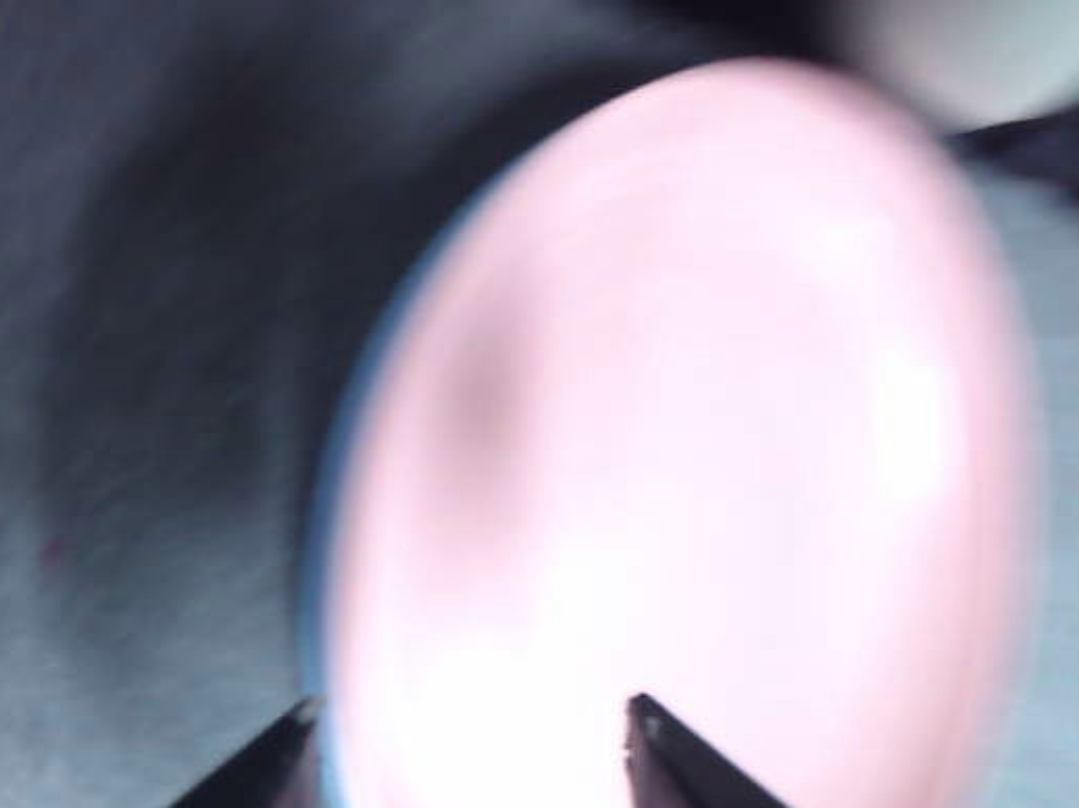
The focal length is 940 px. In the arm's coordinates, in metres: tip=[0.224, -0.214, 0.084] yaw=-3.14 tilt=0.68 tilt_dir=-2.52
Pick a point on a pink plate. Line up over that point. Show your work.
Pink plate: at (680, 523)
Where the gripper would land: (286, 661)
Offset right in the picture: about 0.093 m
Offset up in the picture: about 0.026 m
Picture right, in the arm's axes = (cos(yaw), sin(yaw)) = (cos(-3.14), sin(-3.14)) = (-1.000, -0.002)
Picture up, in the arm's axes = (-sin(yaw), cos(yaw)) = (0.002, -1.000)
Move = offset right * picture right + offset up * picture up = 0.093 * (-1.000, -0.002) + 0.026 * (0.002, -1.000) = (-0.093, -0.026) m
Goal = tip + move = (0.224, -0.214) + (-0.093, -0.026) = (0.131, -0.240) m
Length of the move = sqrt((-0.093)^2 + (-0.026)^2) = 0.097 m
Already lined up (within 0.02 m)? 0.097 >= 0.02, so no
